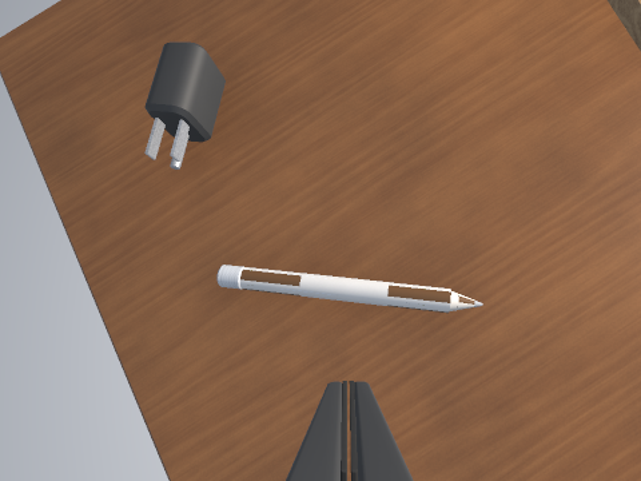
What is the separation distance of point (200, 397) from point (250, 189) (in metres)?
0.098

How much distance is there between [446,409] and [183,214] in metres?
0.151

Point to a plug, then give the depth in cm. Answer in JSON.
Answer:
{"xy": [183, 98], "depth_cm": 19.9}

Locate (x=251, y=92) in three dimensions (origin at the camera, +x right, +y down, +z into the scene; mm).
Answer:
(-36, -78, 230)

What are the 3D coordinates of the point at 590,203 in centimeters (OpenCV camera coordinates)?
(11.7, -1.6, 18.0)

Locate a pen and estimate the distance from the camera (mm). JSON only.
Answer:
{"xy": [343, 289], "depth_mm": 182}

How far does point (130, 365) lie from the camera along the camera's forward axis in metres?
0.203

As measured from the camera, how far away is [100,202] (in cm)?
23.0

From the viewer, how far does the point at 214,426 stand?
0.188m

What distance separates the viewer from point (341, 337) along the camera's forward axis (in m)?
0.187

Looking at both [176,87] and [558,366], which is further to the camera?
[176,87]

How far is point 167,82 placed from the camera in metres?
0.201

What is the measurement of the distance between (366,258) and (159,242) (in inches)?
4.03

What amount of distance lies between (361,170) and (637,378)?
0.142 metres

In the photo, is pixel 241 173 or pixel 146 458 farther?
pixel 146 458

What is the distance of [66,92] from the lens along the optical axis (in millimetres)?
255

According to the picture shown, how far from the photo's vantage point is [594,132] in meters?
0.187

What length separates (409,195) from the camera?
19.7cm
